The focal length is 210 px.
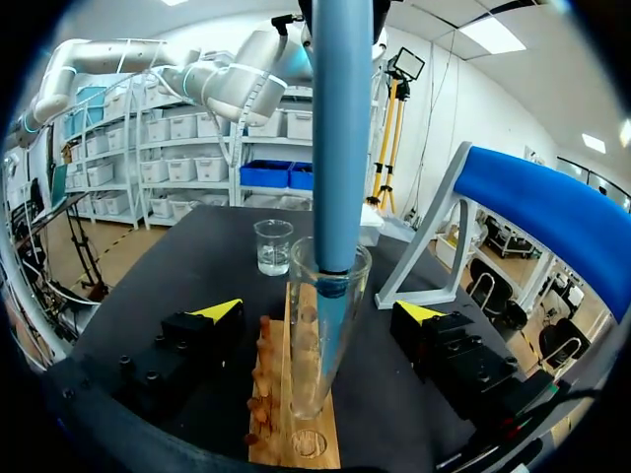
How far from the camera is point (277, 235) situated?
362mm

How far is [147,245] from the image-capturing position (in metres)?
1.531

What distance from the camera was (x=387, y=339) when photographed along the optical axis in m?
0.251

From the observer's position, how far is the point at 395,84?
1.250 m

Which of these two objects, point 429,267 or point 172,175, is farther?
point 172,175

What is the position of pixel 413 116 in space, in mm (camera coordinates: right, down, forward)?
(1099, -1330, 1996)

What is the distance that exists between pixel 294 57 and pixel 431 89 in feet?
8.552

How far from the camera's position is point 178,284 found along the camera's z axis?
0.289 meters

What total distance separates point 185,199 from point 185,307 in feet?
6.438

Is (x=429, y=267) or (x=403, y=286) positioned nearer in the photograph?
(x=403, y=286)

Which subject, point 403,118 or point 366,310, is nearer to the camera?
point 366,310

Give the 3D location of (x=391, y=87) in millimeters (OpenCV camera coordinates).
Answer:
(579, -1150, 1309)

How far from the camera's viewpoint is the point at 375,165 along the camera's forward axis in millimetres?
1670

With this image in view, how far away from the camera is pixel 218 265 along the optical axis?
0.358 metres

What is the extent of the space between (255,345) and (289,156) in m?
2.138

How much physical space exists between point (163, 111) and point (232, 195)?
1479mm

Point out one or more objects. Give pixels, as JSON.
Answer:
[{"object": "test tube", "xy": [315, 366]}]

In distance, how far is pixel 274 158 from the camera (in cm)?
212.3
